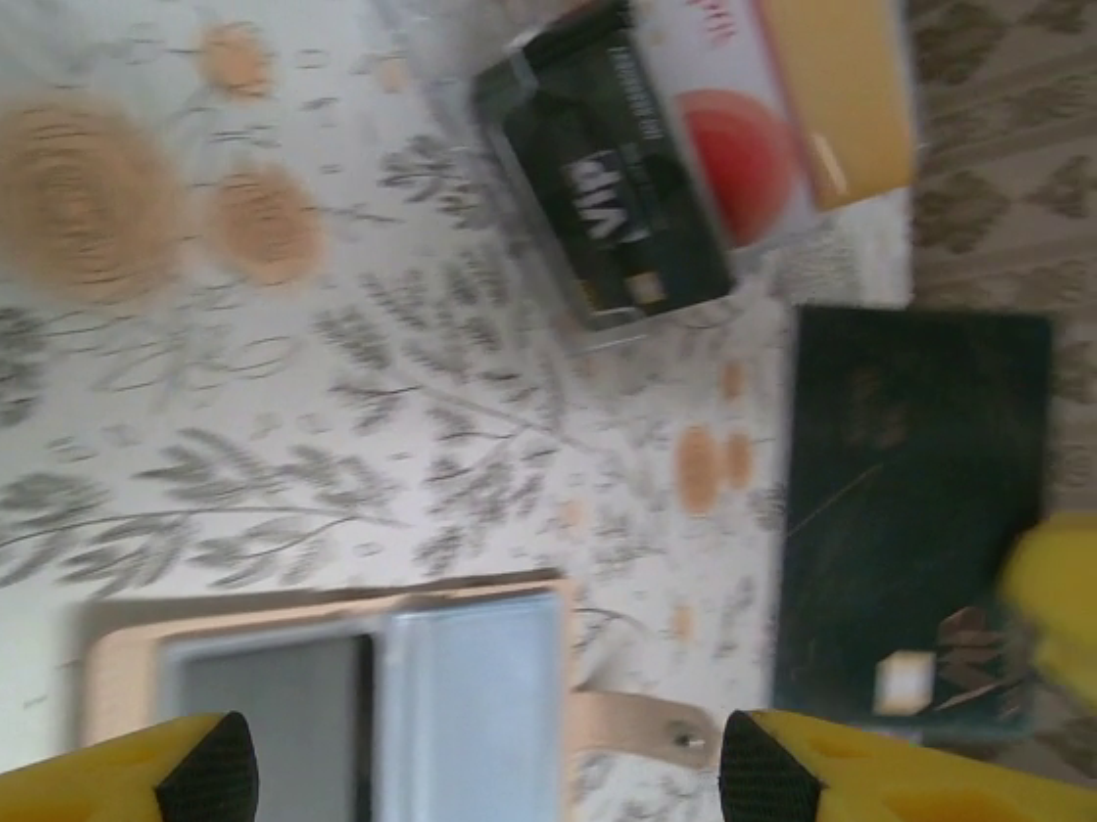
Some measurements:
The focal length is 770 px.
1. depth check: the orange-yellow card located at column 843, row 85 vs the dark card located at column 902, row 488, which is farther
The orange-yellow card
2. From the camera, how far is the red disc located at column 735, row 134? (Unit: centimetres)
22.2 centimetres
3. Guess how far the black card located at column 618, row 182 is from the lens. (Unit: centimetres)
22.3 centimetres
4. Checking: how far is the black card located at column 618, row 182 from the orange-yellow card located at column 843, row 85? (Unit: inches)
2.6 inches
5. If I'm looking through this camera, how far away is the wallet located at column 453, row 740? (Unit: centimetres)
21.4 centimetres
